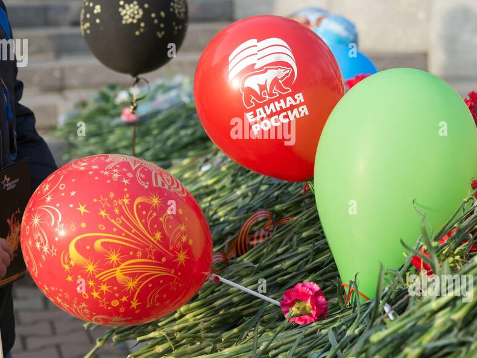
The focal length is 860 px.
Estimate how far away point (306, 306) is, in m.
2.549
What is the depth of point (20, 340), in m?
4.180
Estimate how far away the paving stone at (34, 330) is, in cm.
436.3
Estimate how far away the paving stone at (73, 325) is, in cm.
442.6
